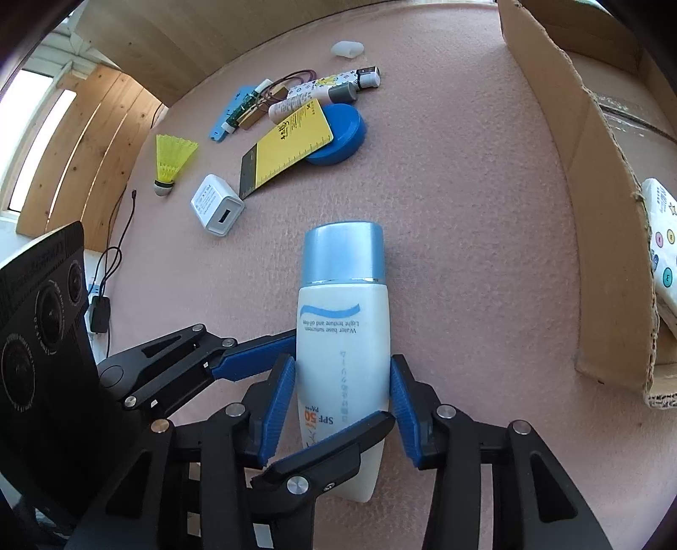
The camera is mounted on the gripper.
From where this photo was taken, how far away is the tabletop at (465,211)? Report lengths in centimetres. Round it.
12

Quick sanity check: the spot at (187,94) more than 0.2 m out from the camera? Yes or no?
Yes.

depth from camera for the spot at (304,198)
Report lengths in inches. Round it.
6

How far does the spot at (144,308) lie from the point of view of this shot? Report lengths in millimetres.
270

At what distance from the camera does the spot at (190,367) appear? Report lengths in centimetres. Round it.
10

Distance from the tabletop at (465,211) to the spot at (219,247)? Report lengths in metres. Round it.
0.18

